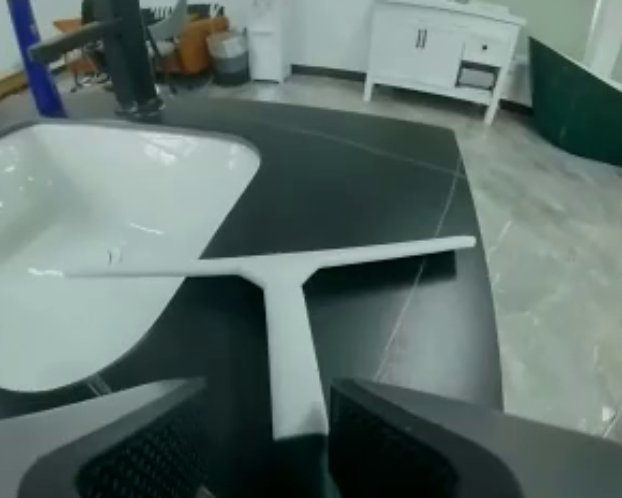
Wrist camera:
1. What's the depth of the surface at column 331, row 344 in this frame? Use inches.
Estimated at 6.6 inches.
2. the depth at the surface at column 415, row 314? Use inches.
Its depth is about 7.2 inches.
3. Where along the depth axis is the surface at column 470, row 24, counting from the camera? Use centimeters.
Around 171.4 centimeters.
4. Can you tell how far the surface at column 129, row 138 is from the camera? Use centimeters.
About 32.9 centimeters from the camera.
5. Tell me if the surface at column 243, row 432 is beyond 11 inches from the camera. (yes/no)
no
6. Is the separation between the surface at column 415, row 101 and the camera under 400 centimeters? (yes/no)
yes
